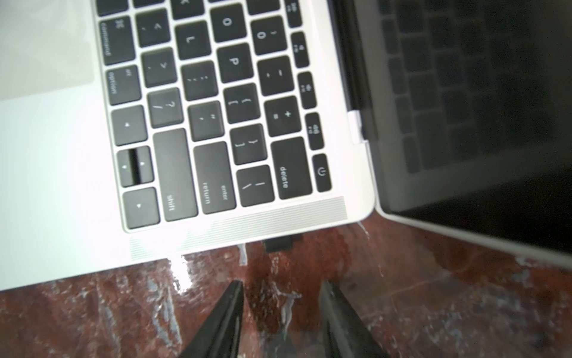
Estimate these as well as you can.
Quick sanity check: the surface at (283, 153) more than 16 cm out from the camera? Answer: no
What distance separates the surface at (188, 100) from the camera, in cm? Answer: That's 9.8 cm.
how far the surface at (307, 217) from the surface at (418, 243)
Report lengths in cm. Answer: Looks like 6.1 cm.
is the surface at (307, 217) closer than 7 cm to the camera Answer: no
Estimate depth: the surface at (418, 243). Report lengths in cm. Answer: Looks like 10.4 cm.
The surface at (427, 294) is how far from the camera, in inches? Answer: The depth is 4.1 in.
